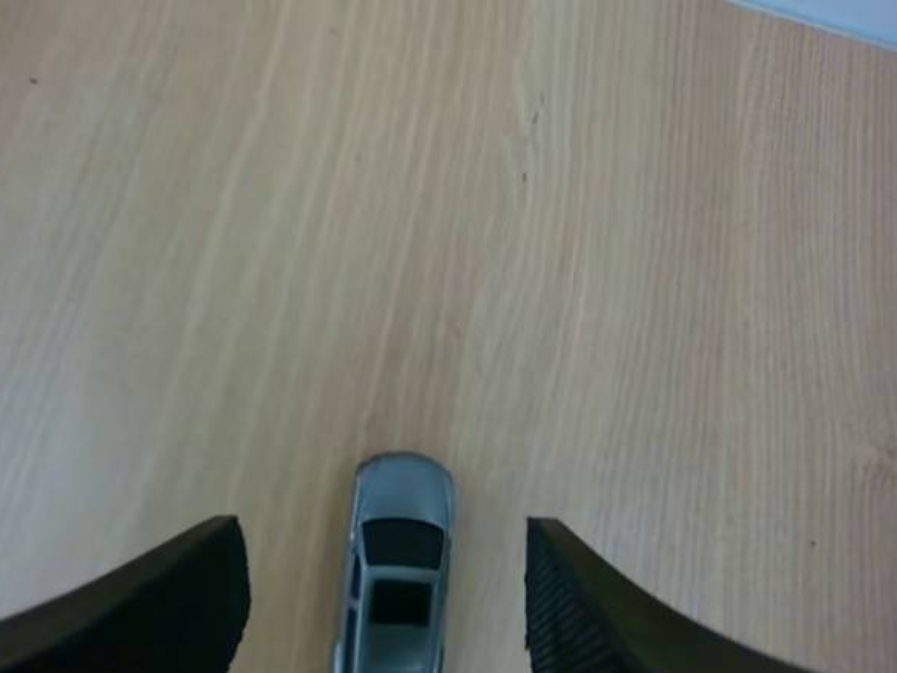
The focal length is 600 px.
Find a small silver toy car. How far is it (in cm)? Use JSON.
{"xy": [398, 614], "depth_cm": 14.0}
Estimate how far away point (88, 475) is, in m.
0.156
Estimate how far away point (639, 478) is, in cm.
18.0
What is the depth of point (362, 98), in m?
0.192
